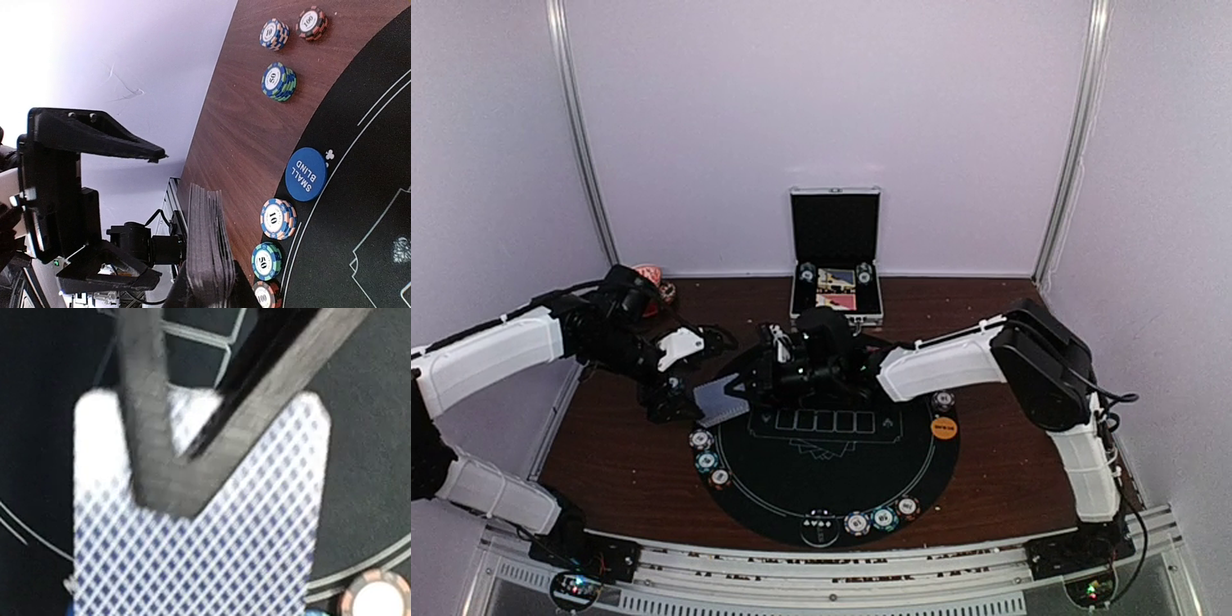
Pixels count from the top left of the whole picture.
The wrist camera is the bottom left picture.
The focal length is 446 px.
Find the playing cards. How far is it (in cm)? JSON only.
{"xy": [199, 546], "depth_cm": 11.1}
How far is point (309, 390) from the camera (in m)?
0.231
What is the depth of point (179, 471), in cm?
10.3
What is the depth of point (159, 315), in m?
0.090
